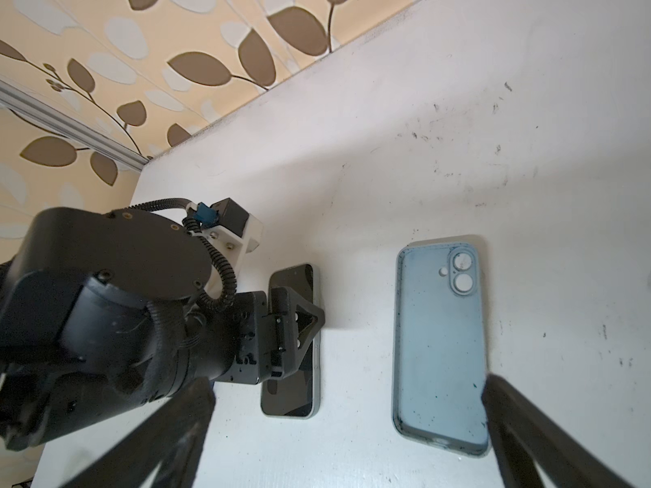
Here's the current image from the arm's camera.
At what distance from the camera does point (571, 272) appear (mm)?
About 189 mm from the camera.
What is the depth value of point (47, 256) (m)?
I'd say 0.133 m.
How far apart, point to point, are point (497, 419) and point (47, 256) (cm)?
Estimated: 19.4 cm.
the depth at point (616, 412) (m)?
0.157 m or so.
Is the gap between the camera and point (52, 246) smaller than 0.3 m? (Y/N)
Y
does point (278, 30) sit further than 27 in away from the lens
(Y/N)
N
